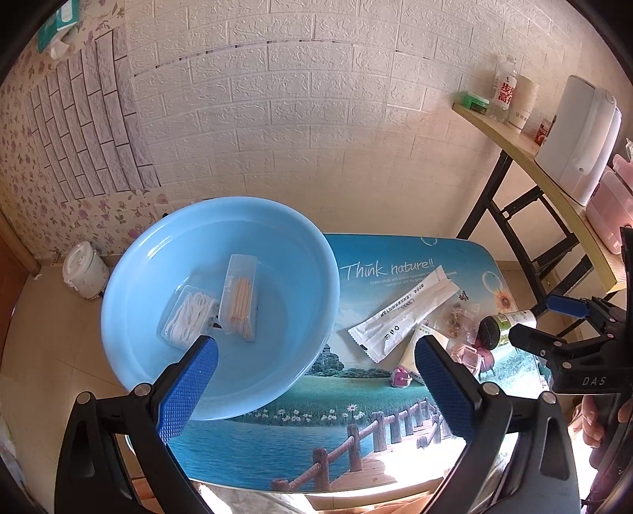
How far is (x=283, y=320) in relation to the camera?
28.6 cm

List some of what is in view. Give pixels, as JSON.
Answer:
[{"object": "clear packet", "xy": [190, 316]}]

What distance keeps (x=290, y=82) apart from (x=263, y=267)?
0.463 m

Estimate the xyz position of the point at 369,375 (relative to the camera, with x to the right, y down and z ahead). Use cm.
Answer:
(6.0, 12.1, 25.2)

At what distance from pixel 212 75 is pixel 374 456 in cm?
76.8

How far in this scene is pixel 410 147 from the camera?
0.598m

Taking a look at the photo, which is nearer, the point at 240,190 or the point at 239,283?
the point at 239,283

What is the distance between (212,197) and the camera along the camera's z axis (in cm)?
72.2

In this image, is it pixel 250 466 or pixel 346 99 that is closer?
pixel 250 466

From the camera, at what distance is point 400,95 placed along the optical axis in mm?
477

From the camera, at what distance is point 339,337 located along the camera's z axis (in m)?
0.281

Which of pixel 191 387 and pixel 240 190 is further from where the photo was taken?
pixel 240 190

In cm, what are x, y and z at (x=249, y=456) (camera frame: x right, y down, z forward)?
(-6.9, 19.3, 18.7)

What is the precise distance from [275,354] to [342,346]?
78 mm

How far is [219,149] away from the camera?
0.592 meters

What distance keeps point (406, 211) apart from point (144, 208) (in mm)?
959

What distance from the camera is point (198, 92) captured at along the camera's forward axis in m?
0.443

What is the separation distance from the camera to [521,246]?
1.534 feet
